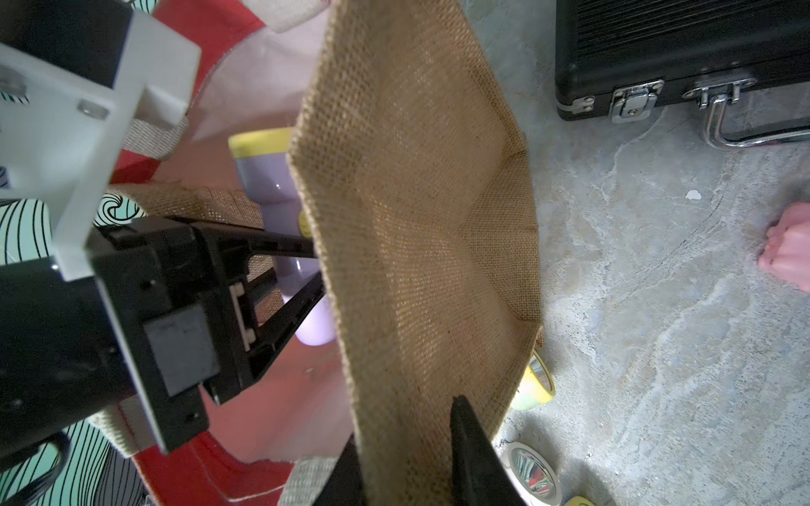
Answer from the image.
1. sideways and vertical correction to aim the gripper at the black case at <679, 52>?
6.6 in to the right; 4.4 in up
2. Depth to the black case at <679, 52>, please.
About 7.1 in
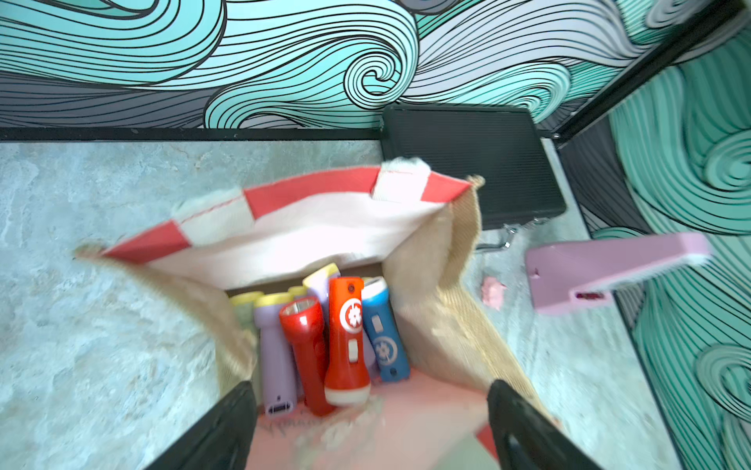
3. Depth to the blue flashlight at <383, 346>, please.
About 12.4 in
